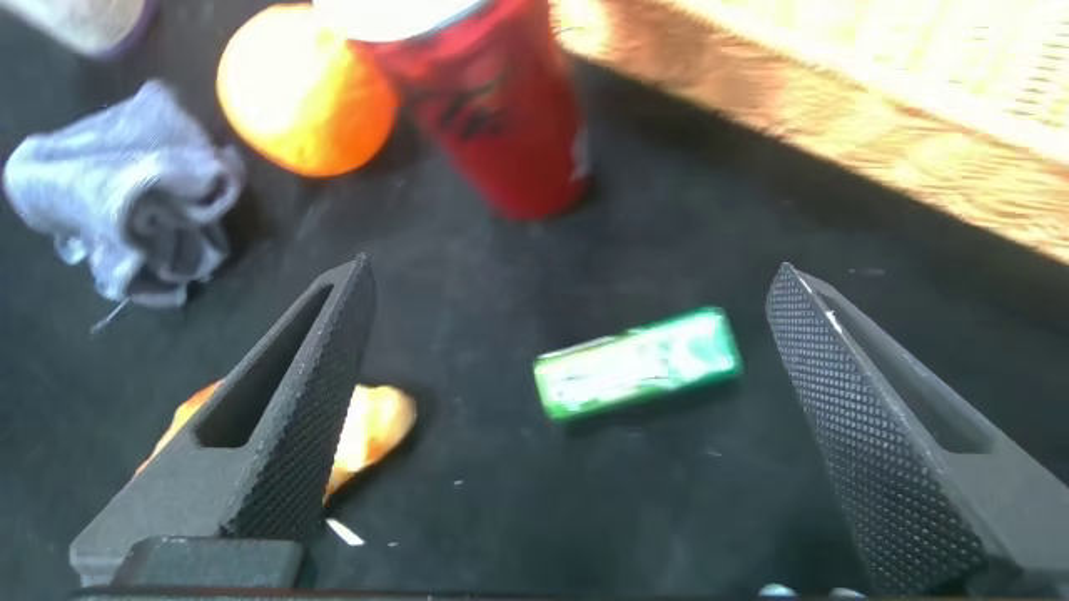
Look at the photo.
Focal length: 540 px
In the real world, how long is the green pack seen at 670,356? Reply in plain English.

That's around 8.2 centimeters.

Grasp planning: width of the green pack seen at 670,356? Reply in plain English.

2.9 centimeters wide.

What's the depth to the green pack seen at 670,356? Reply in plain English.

Depth: 22.2 centimeters.

